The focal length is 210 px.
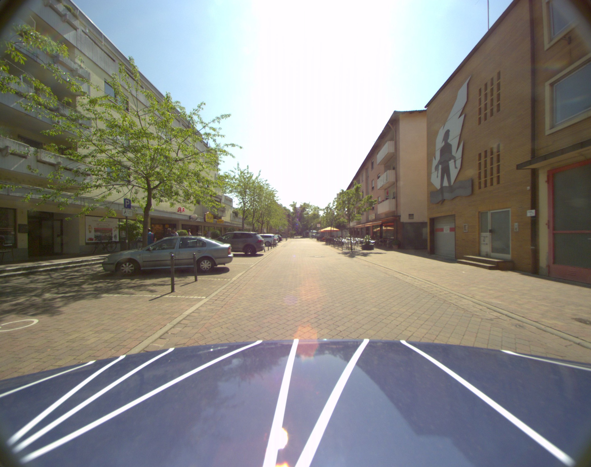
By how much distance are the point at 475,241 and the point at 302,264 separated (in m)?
8.32

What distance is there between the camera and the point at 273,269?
9.76m

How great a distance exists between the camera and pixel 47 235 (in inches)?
483

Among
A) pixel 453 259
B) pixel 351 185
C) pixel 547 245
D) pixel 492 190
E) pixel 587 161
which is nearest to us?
pixel 587 161

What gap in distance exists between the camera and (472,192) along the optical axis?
989 centimetres

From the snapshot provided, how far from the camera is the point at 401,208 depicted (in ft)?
62.2

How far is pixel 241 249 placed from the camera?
13790 millimetres

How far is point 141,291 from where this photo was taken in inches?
238

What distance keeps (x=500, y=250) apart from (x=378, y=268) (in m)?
4.83

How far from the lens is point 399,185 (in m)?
19.5

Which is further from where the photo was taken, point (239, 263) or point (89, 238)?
point (89, 238)

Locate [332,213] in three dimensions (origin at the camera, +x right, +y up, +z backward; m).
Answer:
(5.49, 3.47, -32.16)

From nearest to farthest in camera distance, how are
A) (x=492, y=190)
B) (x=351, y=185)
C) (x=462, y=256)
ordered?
1. (x=492, y=190)
2. (x=462, y=256)
3. (x=351, y=185)

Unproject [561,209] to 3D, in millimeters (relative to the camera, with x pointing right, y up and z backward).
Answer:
(8039, 791, -6297)

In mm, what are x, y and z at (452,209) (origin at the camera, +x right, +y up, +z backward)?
(8628, 1439, -11468)

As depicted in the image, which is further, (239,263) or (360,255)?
(360,255)

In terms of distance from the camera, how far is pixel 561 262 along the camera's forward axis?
6320 millimetres

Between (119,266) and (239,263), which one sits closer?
(119,266)

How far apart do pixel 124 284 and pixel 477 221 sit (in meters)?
14.5

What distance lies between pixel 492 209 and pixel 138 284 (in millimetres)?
13939

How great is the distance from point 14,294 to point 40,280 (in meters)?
2.10

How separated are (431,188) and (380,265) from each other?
23.0ft

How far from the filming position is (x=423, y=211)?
18734 mm
